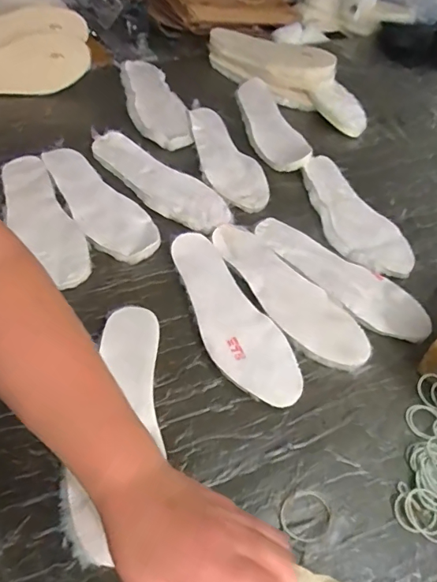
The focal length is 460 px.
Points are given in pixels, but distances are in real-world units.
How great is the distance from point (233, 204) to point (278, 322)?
23.9 centimetres

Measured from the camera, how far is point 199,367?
0.548 metres

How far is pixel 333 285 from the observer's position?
0.623m

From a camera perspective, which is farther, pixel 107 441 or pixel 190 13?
pixel 190 13

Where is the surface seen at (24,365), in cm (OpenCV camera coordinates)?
(-14.5, 5.6, 34.0)

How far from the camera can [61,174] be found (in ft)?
2.320

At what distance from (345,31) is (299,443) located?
1091mm

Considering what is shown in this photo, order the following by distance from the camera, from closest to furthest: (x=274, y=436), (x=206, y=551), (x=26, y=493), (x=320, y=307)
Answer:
(x=206, y=551)
(x=26, y=493)
(x=274, y=436)
(x=320, y=307)

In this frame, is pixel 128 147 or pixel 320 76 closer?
pixel 128 147

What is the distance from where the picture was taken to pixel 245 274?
24.81 inches

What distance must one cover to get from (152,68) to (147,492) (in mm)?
856

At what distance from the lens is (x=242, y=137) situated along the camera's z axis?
0.837 metres

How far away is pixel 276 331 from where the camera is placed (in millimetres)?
576

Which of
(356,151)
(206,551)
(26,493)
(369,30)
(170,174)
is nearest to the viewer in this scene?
(206,551)

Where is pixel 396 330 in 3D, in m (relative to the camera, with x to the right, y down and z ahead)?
(0.233, 0.051, 0.597)

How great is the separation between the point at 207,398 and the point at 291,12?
1.047 m

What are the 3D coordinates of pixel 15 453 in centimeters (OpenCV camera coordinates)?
(-20.3, 16.3, 45.5)

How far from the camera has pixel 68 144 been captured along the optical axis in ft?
2.529

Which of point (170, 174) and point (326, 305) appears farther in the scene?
point (170, 174)

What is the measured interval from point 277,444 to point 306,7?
110.4 centimetres

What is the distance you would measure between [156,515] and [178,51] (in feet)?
3.477

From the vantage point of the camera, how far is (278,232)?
70.0 cm

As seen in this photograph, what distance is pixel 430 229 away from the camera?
2.455 feet
